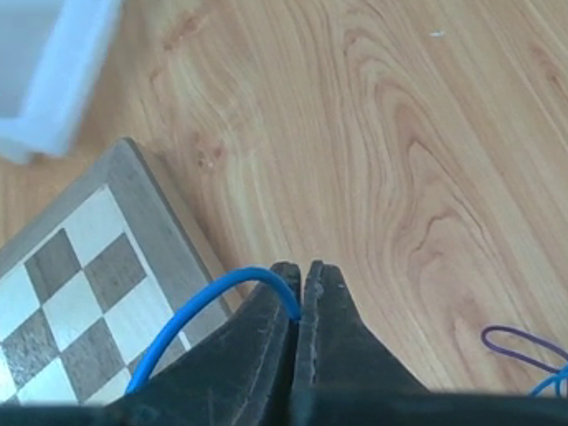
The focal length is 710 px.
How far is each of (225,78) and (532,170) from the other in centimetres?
18.0

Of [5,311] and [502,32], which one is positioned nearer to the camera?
[502,32]

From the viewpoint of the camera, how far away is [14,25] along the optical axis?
18.76 inches

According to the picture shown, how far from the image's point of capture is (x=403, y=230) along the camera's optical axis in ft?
1.03

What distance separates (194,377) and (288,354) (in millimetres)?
14

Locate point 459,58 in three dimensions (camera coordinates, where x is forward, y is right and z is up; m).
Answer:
(0.329, 0.084, 0.073)

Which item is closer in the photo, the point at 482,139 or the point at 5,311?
the point at 482,139

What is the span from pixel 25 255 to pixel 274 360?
0.33m

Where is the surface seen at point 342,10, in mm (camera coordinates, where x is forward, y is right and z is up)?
(373, 32, 107)

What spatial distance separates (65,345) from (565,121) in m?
0.26

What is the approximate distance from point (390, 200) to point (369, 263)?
3.1 cm

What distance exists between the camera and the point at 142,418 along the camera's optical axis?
0.232 ft

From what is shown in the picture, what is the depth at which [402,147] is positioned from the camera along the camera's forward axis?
329mm

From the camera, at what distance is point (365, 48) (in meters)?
0.36

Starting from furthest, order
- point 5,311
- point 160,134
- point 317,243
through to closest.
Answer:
point 160,134, point 5,311, point 317,243

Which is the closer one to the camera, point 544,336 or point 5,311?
point 544,336

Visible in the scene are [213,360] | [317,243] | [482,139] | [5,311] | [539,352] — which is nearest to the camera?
[213,360]

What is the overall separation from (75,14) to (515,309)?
0.954 feet

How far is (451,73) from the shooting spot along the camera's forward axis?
329 millimetres

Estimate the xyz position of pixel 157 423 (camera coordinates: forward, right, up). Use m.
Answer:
(0.070, -0.012, -0.020)

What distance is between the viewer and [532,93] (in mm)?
306

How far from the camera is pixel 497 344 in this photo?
279 mm

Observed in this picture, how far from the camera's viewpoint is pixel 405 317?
0.989ft
